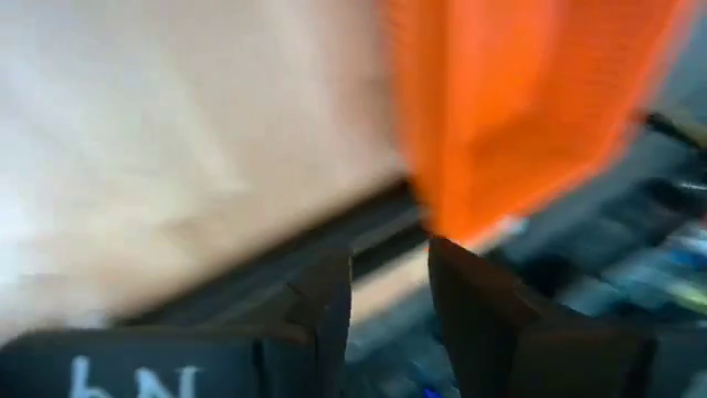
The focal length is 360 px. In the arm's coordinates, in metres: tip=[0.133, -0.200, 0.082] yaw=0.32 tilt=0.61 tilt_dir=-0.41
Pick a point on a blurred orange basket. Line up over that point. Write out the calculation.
Blurred orange basket: pixel (519, 100)
Where the gripper would land: (292, 129)
Gap right in the image ≈ 0.132 m
Gap up in the image ≈ -0.009 m, after correcting for the viewing angle (in raw pixels, the point is above the landing spot)
Image right, in the arm's axes = (cos(yaw), sin(yaw)) = (cos(0.32), sin(0.32)) = (0.949, 0.315)
Image up, in the arm's axes = (-sin(yaw), cos(yaw)) = (-0.315, 0.949)
Move = gap right · image right + gap up · image up = 0.132 · (0.949, 0.315) + (-0.009) · (-0.315, 0.949) = (0.128, 0.033) m
Goal = tip + move = (0.133, -0.200) + (0.128, 0.033) = (0.261, -0.167) m
Length of the move = √(0.128² + 0.033²) = 0.132 m
Lined up before the move (within 0.02 m)? 0.132 ≥ 0.02, so no
